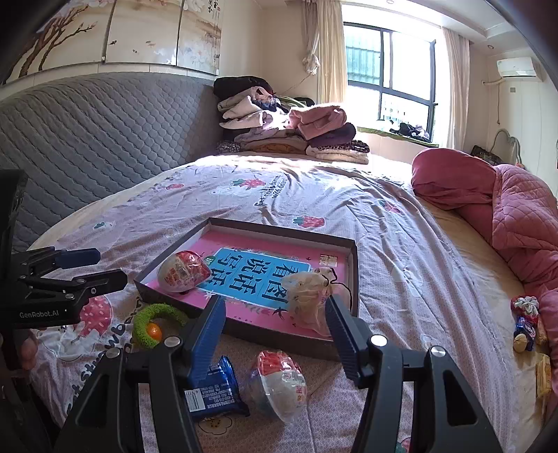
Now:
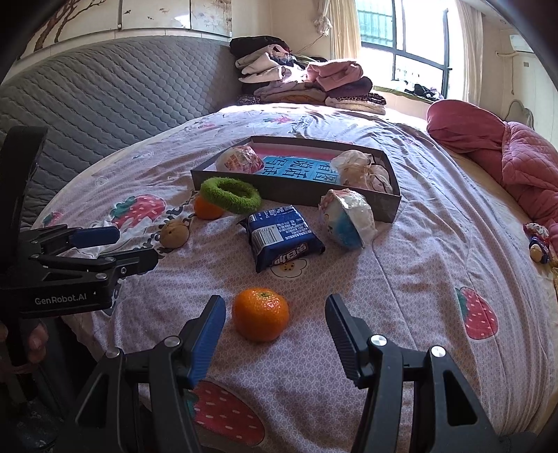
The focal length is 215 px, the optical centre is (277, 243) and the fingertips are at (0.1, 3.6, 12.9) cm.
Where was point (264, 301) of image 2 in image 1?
out of view
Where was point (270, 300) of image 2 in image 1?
out of view
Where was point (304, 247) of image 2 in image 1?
[229, 411]
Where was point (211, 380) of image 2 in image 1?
out of view
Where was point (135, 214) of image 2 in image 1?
[86, 318]
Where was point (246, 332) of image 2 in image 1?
out of view
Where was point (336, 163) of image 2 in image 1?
[288, 285]
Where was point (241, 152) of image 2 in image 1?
[181, 266]
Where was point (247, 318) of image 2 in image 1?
out of view
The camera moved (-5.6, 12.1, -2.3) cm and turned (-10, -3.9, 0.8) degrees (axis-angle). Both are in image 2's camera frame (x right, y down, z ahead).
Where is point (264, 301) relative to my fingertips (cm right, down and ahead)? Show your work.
Match in image 1: out of view, so can't triangulate
Depth ~ 14.0 cm
Right of the camera = (x - centre x) * depth / focal length = (264 - 277) * 14.0 / 215 = -0.8 cm
Down from the camera = (y - centre y) * depth / focal length = (301 - 243) * 14.0 / 215 = 3.8 cm
From the fingertips = (right, down, depth) - fingertips = (-0.8, 3.8, 14.0) - (0.1, 3.6, 12.9) = (-0.9, 0.2, 1.1) cm
Is that point where the fingertips would close? maybe
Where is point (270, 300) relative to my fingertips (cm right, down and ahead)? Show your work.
Match in image 1: out of view, so can't triangulate
Depth ~ 14.2 cm
Right of the camera = (x - centre x) * depth / focal length = (270 - 277) * 14.2 / 215 = -0.5 cm
Down from the camera = (y - centre y) * depth / focal length = (300 - 243) * 14.2 / 215 = 3.8 cm
From the fingertips = (right, down, depth) - fingertips = (-0.5, 3.8, 14.2) - (0.1, 3.6, 12.9) = (-0.6, 0.2, 1.3) cm
Is that point where the fingertips would close? maybe
